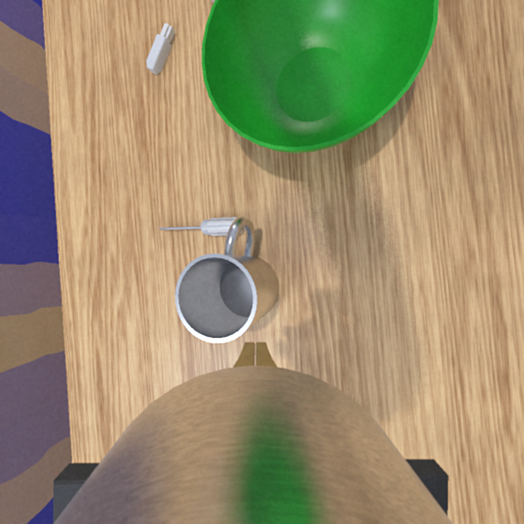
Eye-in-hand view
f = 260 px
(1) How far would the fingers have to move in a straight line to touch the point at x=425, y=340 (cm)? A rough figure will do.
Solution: I'd put it at 18 cm.
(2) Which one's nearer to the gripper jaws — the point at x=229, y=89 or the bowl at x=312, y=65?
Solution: Looks like the point at x=229, y=89.
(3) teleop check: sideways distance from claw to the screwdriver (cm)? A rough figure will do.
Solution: 5 cm left or so.
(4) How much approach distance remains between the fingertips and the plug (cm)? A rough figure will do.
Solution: Estimated 15 cm.
